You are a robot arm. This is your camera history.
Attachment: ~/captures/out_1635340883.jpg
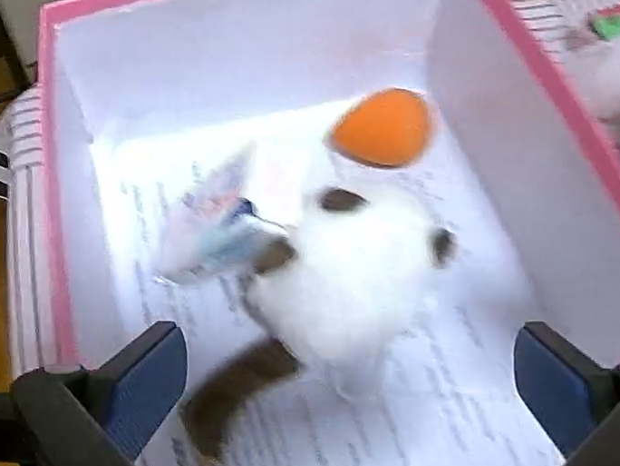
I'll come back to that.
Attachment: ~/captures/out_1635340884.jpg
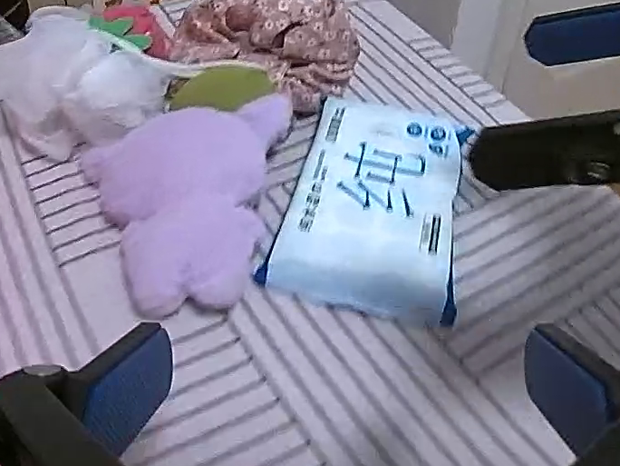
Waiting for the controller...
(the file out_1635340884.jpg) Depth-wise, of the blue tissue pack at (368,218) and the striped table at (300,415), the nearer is the striped table.
